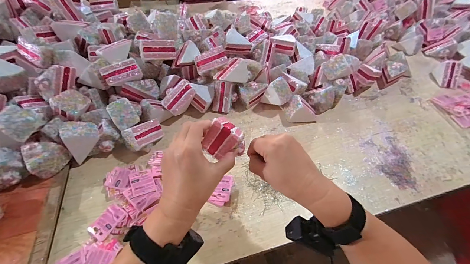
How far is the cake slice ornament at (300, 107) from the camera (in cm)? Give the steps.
Edges: (281, 108), (313, 108)
Actual size ≈ 8.8 cm
Size in pixels = 313 − 281 = 32 px
Focal length ≈ 210 px
Distance from the camera = focal length × actual size / size in pixels = 210 × 8.8 / 32 = 57.8 cm
